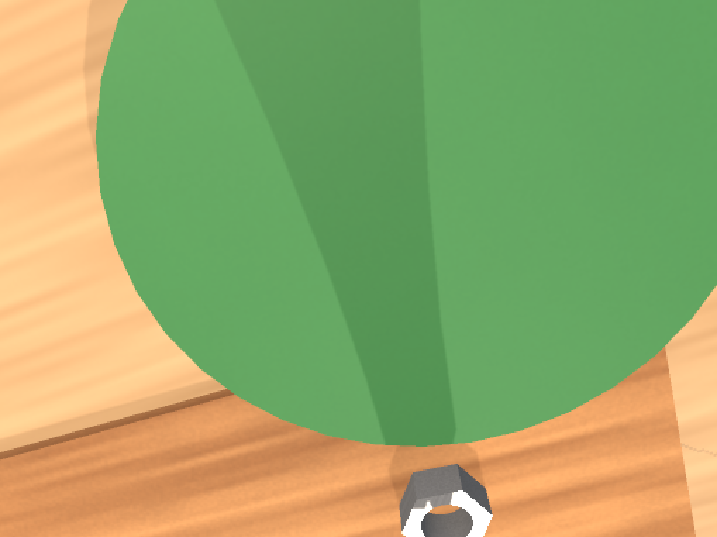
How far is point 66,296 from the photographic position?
0.119m

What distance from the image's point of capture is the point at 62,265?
0.384 feet

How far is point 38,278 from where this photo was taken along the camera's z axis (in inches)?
4.64

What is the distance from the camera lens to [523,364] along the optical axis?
0.392 ft

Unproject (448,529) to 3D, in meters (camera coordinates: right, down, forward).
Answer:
(0.015, 0.044, 0.134)

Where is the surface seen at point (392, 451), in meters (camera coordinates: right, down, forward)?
(0.006, 0.030, 0.131)

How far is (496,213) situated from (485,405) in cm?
3.1

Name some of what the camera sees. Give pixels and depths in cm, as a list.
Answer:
- coaster (433, 157): 10.5 cm
- nut (450, 525): 13.5 cm

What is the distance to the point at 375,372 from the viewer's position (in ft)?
0.391

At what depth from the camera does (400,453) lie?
131 mm

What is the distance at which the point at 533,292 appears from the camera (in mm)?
114

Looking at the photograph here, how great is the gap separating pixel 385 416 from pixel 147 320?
39mm

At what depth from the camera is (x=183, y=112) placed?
101mm
